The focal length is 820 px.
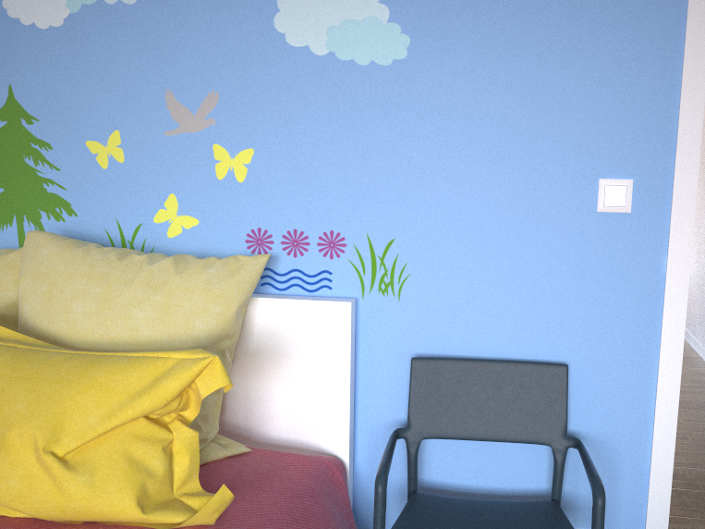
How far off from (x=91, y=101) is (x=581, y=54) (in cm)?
126

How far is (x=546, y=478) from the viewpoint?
2084 millimetres

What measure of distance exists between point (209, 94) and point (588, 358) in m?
1.17

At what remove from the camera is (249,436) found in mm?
2146

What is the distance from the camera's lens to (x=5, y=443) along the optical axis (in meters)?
1.54

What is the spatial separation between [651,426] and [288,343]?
0.94 metres

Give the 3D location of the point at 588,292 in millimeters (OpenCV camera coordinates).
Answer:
(585, 70, 2005)

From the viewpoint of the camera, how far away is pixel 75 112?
7.28ft

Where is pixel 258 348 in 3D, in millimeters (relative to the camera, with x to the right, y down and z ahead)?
(-241, 215, 2108)

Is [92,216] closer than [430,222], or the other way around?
[430,222]

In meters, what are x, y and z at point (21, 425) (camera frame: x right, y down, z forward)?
(-0.61, 0.30, 1.54)

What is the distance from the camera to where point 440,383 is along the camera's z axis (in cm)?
203

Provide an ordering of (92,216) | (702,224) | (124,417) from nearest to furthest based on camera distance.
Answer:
(124,417), (92,216), (702,224)

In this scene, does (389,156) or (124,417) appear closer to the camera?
(124,417)

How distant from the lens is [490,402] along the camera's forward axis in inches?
79.5

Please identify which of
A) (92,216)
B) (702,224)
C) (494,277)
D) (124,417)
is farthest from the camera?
(702,224)

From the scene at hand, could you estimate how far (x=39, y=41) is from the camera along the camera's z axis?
7.27ft

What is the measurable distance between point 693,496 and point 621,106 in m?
1.60

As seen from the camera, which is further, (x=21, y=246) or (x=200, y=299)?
(x=21, y=246)

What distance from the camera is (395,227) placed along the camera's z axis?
2.08m

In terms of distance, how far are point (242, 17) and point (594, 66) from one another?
0.88 m

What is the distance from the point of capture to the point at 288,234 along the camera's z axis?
2142 millimetres

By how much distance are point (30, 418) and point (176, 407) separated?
267mm
